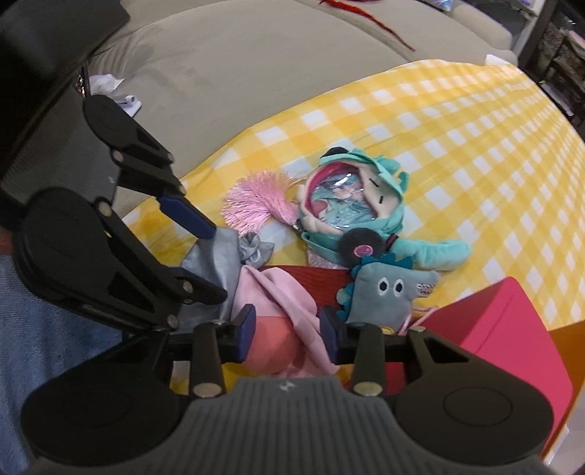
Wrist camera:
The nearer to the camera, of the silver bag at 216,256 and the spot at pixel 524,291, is the spot at pixel 524,291.
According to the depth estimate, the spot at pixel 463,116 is 35.2 centimeters from the camera.
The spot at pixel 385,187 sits 22.7 centimeters from the camera.
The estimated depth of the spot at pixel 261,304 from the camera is 18.7 centimeters.
